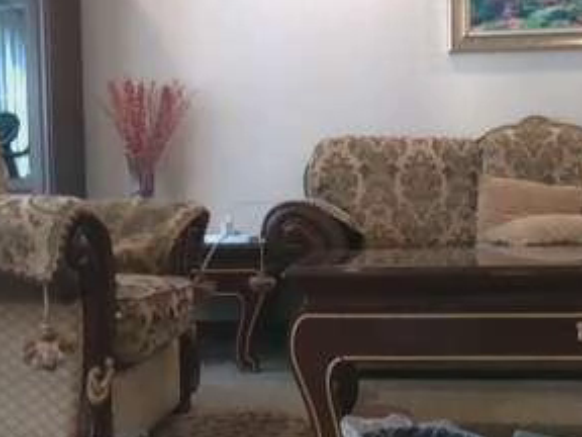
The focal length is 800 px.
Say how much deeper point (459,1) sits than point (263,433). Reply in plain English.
1.58 m, approximately.
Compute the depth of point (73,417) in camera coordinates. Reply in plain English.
I'd estimate 1.65 m.
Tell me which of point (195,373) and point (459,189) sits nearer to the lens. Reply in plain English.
I'd say point (195,373).
